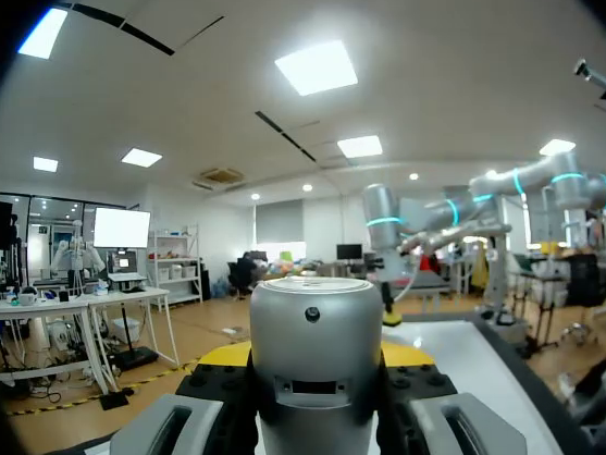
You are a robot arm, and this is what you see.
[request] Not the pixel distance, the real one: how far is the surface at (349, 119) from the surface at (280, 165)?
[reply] ~1814mm.
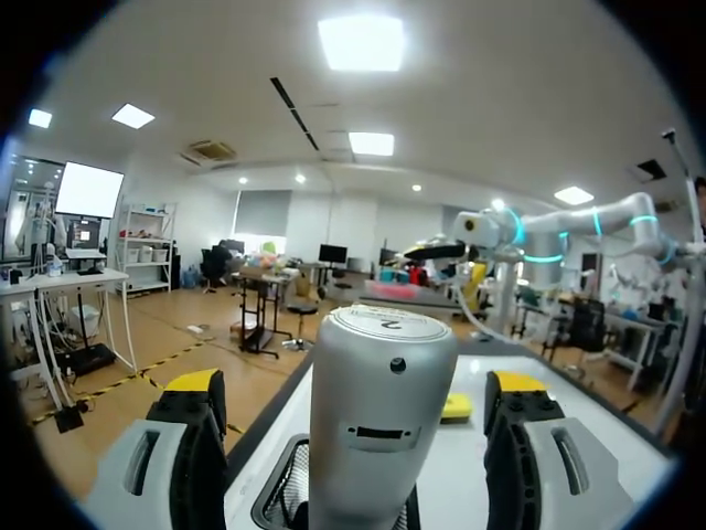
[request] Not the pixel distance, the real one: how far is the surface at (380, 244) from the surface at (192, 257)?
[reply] ~4317mm.
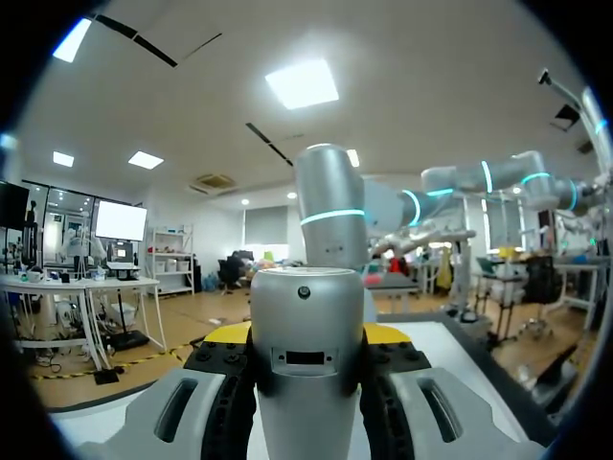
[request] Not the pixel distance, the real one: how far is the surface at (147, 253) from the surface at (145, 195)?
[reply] ~1443mm.
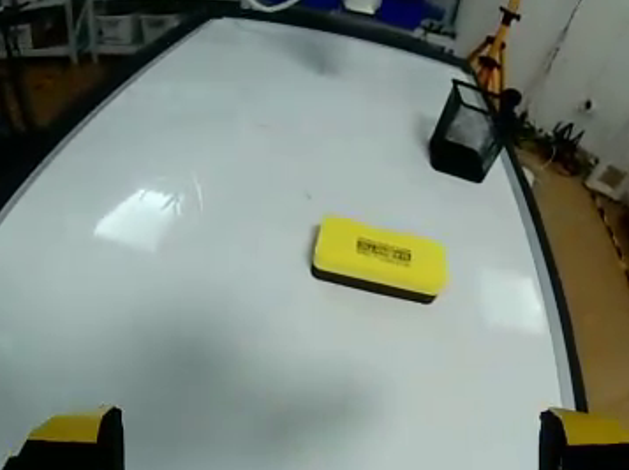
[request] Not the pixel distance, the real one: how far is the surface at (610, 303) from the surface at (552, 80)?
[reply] ~1690mm.
